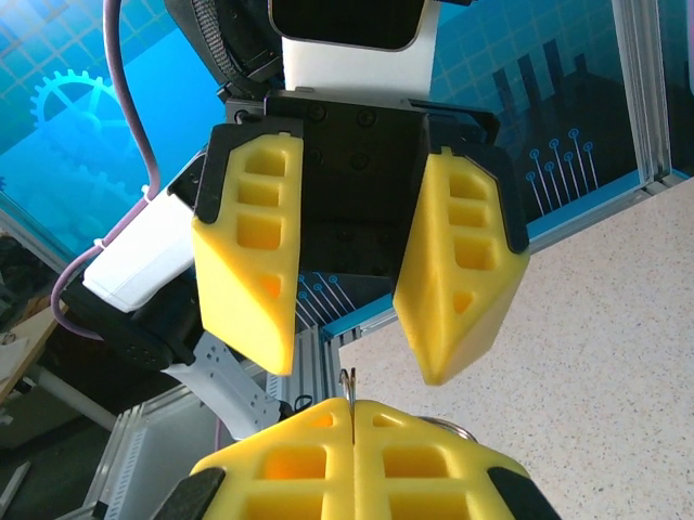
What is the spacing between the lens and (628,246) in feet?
2.227

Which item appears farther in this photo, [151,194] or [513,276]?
[151,194]

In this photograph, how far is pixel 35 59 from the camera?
0.601 m

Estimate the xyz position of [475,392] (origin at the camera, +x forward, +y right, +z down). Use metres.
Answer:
(0.628, 0.188, 0.191)

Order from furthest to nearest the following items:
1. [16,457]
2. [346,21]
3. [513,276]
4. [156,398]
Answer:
1. [16,457]
2. [156,398]
3. [346,21]
4. [513,276]

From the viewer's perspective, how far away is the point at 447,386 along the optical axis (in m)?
0.660

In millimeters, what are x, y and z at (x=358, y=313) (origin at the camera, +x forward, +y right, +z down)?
(920, 21, 106)

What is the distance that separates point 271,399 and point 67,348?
217.7 cm

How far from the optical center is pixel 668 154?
754 millimetres

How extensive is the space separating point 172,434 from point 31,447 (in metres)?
2.511

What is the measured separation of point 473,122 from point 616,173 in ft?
2.665

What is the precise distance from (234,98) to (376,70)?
10.2 cm

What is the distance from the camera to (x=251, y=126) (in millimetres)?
126

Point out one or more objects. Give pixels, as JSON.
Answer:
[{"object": "thin silvery wire", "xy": [349, 381]}]

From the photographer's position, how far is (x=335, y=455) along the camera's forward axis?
0.067 metres

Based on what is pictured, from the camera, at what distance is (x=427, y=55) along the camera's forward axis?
13.9 cm

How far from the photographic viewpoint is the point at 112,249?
13.88 inches

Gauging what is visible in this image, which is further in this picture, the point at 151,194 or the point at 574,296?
the point at 574,296
